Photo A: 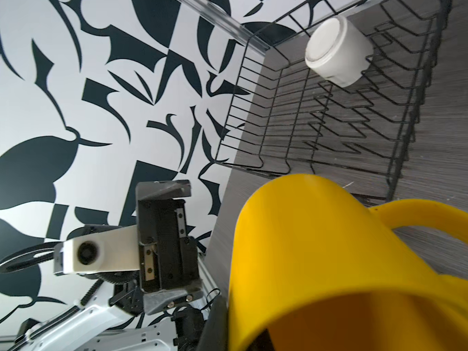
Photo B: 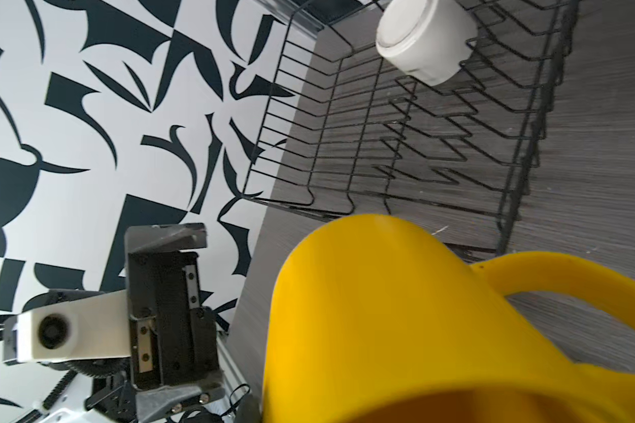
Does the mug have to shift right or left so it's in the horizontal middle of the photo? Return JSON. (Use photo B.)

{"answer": "left"}

